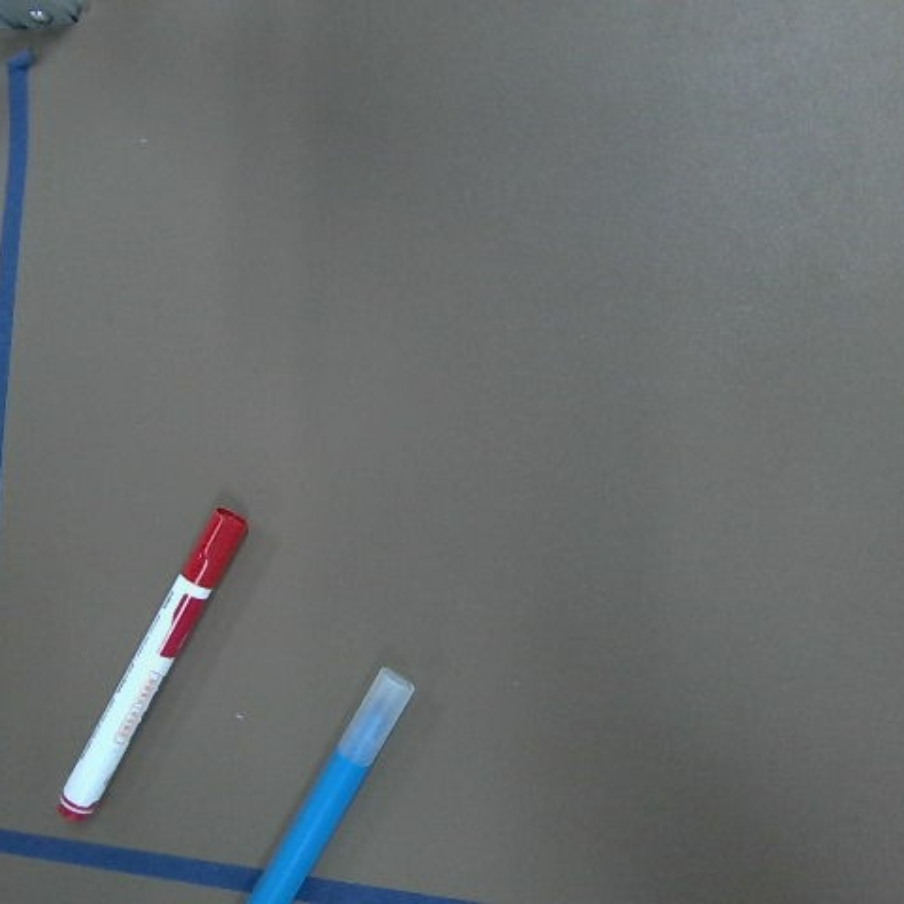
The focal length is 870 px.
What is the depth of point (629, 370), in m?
0.335
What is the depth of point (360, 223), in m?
0.365
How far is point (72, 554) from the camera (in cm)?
38.4
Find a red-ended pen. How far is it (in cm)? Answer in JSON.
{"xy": [223, 535], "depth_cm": 35.6}
